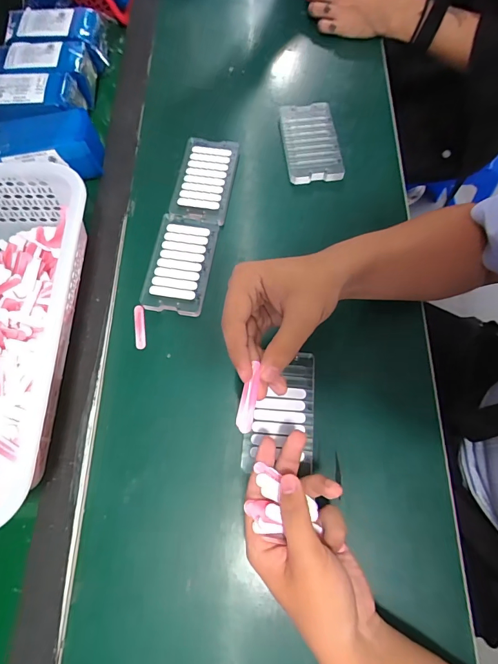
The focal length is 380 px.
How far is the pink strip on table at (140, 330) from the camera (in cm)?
42.1
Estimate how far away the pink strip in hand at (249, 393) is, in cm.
28.6
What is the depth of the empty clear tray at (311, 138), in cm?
51.0
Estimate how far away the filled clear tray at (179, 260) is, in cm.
44.0
